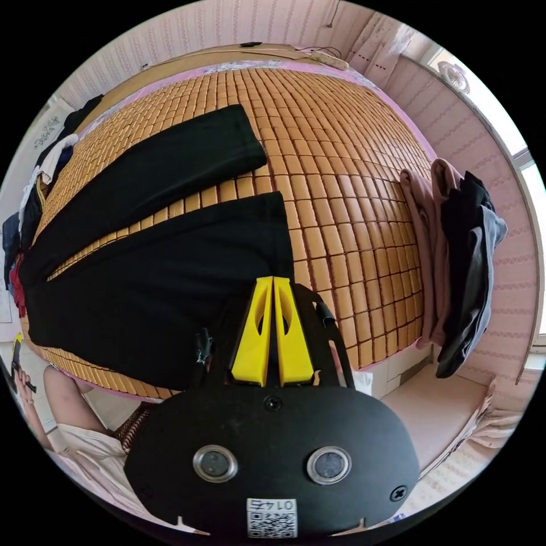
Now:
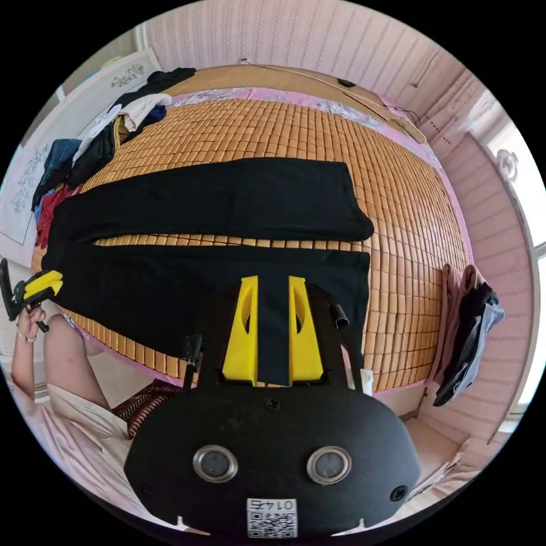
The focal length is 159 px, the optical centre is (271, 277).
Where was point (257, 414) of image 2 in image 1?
on the gripper
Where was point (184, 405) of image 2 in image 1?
on the gripper
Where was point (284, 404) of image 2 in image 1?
on the gripper
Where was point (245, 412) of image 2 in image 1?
on the gripper
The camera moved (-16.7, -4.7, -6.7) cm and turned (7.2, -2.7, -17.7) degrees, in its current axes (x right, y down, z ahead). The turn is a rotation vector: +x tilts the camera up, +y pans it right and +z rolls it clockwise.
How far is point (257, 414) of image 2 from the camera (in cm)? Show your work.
Same point in image 1: it moves with the camera, so can't triangulate
Depth ~ 4.0 cm
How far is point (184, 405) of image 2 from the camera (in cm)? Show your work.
Same point in image 1: it moves with the camera, so can't triangulate
Depth ~ 4.0 cm
